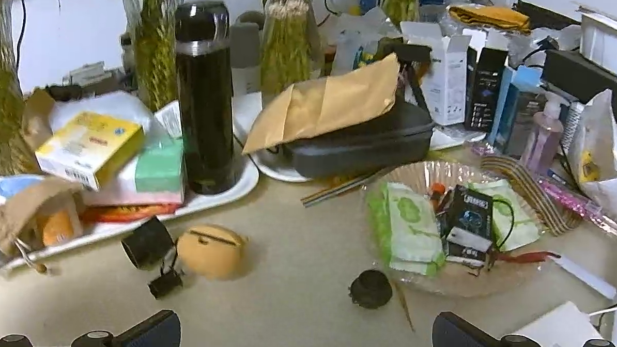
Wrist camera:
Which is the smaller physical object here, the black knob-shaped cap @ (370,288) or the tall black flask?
black knob-shaped cap
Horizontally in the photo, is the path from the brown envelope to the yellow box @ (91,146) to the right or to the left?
left
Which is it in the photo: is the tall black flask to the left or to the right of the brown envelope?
left
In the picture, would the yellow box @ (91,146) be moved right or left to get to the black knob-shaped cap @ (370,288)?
right
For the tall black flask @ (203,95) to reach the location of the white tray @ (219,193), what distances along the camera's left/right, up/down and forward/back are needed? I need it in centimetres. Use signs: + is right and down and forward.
+0.3, +10.6, +8.1
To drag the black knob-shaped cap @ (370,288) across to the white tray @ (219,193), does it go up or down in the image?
up
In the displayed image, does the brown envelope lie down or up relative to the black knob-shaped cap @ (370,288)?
up
